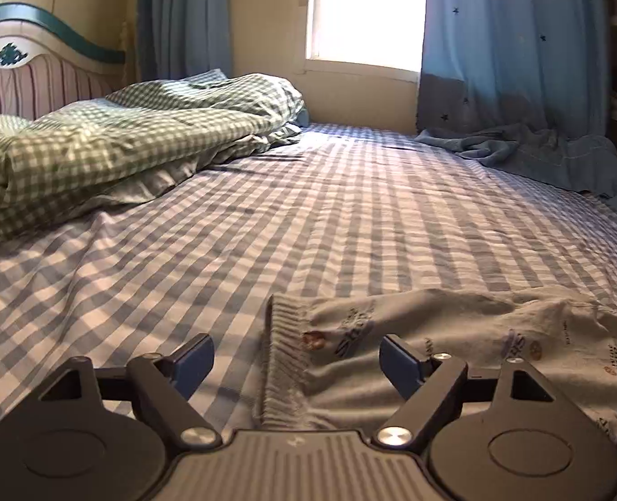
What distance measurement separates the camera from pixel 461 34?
1085 millimetres

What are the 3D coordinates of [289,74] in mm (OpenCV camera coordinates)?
(-76, -751, 1283)

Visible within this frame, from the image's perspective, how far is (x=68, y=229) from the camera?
1.237 feet

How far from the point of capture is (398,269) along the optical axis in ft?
1.16

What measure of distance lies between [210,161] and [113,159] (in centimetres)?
24.8

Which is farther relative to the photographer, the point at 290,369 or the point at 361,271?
the point at 361,271

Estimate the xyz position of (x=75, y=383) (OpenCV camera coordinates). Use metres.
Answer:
(-0.069, 0.039, 0.075)

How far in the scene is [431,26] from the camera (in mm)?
1082

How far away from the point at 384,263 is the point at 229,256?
16.9 centimetres

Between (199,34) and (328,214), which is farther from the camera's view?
(199,34)

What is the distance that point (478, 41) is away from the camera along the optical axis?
106.1cm

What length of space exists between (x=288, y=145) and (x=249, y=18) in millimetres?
789

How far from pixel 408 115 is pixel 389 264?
1132mm

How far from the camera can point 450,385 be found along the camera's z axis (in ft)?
0.26

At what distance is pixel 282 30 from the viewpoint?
119.5cm

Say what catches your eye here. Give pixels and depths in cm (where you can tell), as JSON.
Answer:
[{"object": "green checked duvet", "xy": [113, 144], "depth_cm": 44.7}, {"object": "striped headboard", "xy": [13, 81]}, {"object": "blue curtain", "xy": [510, 35], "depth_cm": 102.3}]

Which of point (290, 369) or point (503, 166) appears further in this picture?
point (503, 166)

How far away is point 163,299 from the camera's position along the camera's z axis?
0.908ft
